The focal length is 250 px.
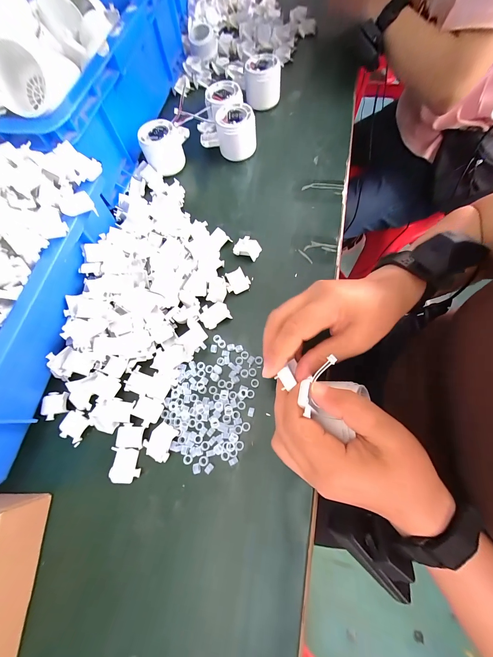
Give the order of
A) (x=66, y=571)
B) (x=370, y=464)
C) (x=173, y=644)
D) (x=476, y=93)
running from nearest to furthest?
(x=370, y=464), (x=173, y=644), (x=66, y=571), (x=476, y=93)

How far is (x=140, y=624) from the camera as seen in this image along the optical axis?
0.209m

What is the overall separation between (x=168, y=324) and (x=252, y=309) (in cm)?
10.1

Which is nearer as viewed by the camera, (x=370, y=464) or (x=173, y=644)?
(x=370, y=464)

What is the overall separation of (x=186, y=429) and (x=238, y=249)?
226 millimetres

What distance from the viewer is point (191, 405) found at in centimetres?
26.5

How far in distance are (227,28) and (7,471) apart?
0.844 metres

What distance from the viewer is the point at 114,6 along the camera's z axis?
1.360ft

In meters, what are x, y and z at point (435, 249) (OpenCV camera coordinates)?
(0.156, -0.065, 0.204)

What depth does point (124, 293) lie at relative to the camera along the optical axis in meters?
0.292

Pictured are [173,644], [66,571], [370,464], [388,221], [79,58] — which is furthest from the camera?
[388,221]

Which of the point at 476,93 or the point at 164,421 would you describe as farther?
the point at 476,93

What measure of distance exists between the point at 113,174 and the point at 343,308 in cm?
38.1

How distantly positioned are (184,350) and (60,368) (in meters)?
0.138

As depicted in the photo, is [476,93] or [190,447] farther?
[476,93]

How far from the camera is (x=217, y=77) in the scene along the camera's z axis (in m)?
0.480

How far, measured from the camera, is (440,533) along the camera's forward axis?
0.170 metres

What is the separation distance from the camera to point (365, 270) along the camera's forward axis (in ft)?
2.788

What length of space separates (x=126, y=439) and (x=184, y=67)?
0.633m

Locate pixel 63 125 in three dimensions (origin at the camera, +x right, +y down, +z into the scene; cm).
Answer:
(-20.3, -22.5, 27.4)

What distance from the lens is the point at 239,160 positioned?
0.392 meters

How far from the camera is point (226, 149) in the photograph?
38.1cm

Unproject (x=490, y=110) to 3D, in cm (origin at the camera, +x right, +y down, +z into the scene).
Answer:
(46.3, -41.3, 46.8)
